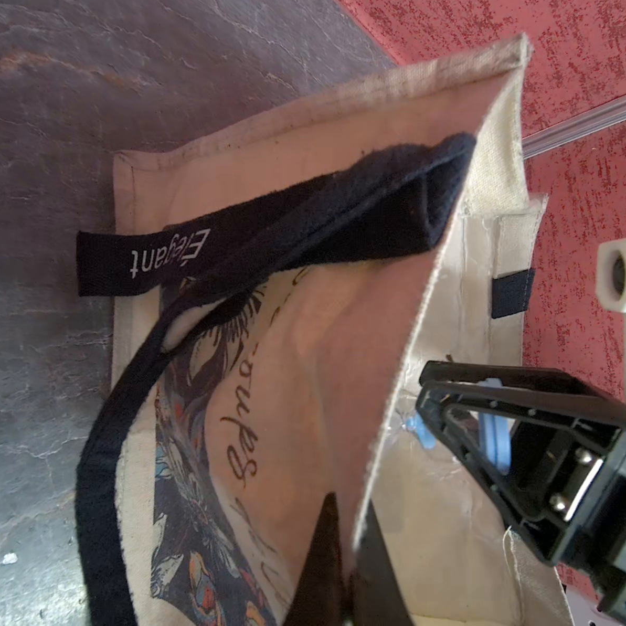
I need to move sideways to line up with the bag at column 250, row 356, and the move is 36 millimeters left.
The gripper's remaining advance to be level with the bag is 49 millimeters.
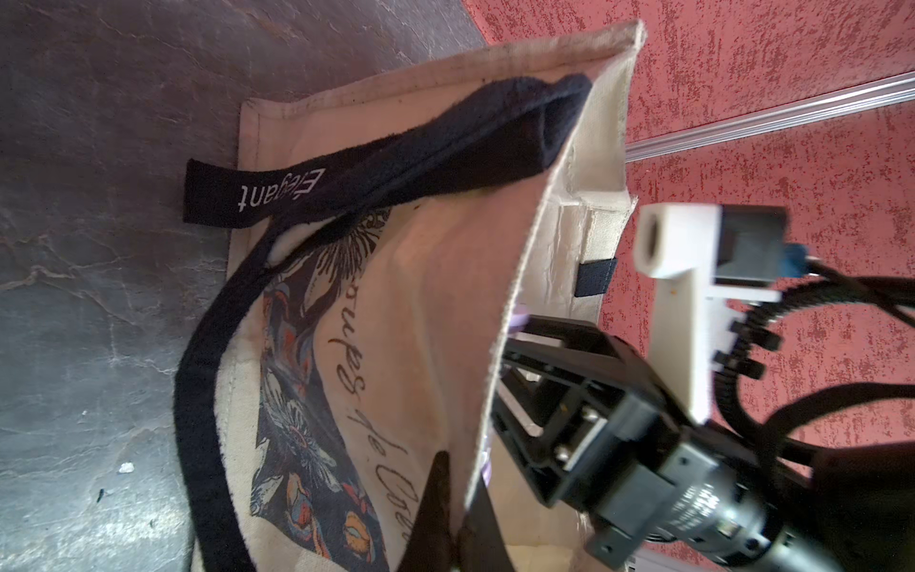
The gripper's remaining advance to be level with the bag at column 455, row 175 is 41 millimeters.
